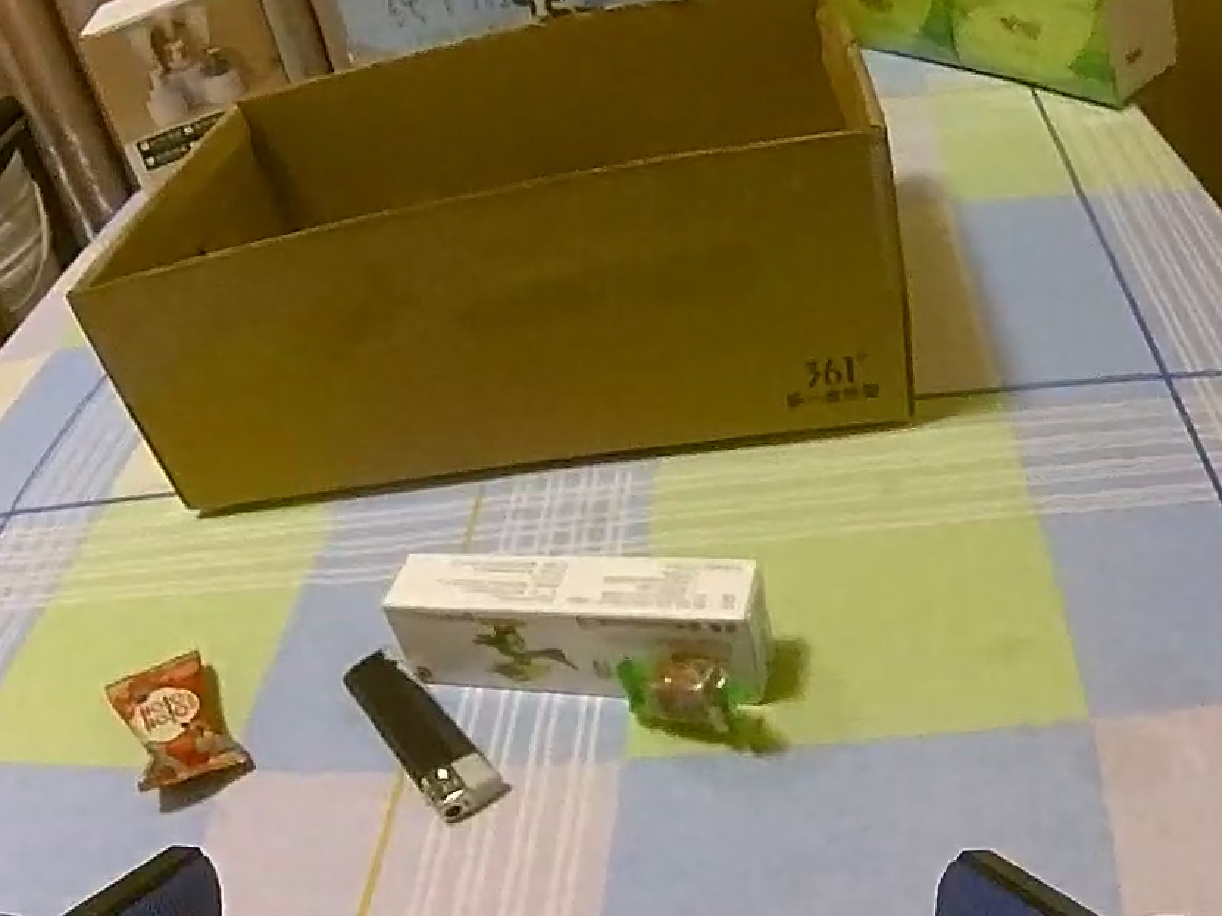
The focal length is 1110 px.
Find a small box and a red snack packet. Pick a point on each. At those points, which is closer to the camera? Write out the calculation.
Small box: pixel (553, 622), depth ≈ 34.8 cm
Red snack packet: pixel (169, 703), depth ≈ 38.7 cm
Compare the depths: 34.8 < 38.7
Answer: small box
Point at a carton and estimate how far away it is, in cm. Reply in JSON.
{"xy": [619, 231], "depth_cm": 37.5}
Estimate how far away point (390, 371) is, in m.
0.430
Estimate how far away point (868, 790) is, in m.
0.314
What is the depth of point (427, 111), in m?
0.552
